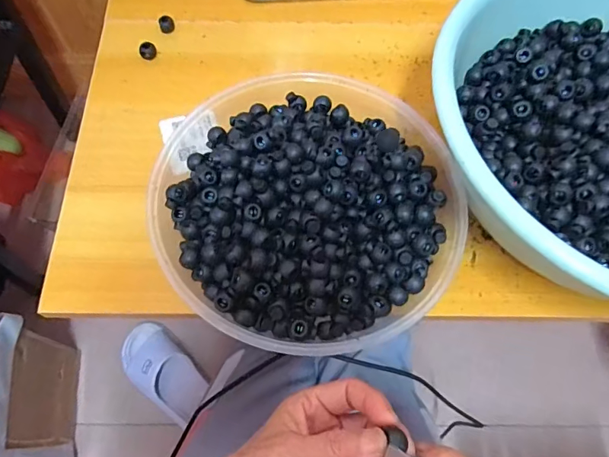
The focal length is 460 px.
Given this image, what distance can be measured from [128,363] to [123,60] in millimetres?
534

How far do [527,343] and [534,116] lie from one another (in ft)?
1.923

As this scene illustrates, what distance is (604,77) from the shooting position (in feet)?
1.238

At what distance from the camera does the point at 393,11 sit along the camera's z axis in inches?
18.89

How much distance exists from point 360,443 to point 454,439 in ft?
2.036

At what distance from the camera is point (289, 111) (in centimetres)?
38.5

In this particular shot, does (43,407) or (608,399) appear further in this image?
(608,399)

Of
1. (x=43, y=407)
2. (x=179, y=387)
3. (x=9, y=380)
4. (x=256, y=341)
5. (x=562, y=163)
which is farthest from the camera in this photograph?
(x=179, y=387)

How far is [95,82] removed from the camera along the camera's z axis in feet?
1.367

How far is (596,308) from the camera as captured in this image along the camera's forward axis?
1.135 ft

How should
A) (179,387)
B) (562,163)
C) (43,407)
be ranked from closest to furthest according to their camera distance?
(562,163) < (43,407) < (179,387)

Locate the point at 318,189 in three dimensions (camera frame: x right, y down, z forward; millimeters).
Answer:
(10, -29, 335)

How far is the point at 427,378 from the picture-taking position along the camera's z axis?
32.08 inches

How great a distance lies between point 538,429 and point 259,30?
2.486 feet

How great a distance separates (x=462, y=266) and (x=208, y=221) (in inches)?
7.86

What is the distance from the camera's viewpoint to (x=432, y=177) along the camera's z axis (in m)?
0.354

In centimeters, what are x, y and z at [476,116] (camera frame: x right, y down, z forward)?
(13.6, -8.8, 37.1)

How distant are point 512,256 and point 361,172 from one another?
0.455ft

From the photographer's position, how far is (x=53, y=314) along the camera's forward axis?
33.2cm

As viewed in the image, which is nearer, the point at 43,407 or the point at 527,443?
the point at 43,407

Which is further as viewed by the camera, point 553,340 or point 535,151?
point 553,340

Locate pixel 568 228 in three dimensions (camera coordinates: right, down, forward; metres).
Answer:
(0.179, 0.000, 0.321)

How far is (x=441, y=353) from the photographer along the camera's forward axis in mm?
826
